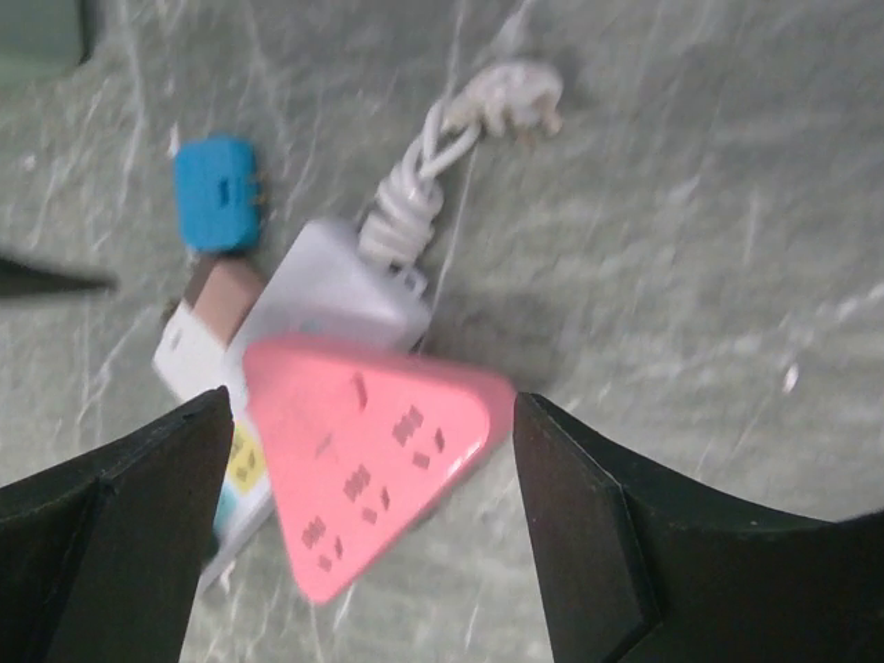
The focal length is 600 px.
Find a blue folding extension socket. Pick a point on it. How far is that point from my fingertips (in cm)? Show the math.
Where the fingertips would meet: pixel (372, 404), depth ≈ 14.9 cm
Blue folding extension socket: pixel (216, 178), depth ≈ 35.4 cm
Forward = object depth - fingertip depth = 35.4 - 14.9 = 20.5 cm
Right of the fingertips ≈ -10.1 cm
Down from the fingertips ≈ -10.7 cm
Distance = sqrt(forward^2 + right^2 + down^2) = sqrt(20.5^2 + (-10.1)^2 + (-10.7)^2) = 25.2 cm
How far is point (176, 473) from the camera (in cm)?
11.5
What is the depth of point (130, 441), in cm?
11.0
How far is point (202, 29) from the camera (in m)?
0.366
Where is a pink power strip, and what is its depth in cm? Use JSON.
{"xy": [379, 421], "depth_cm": 26.2}
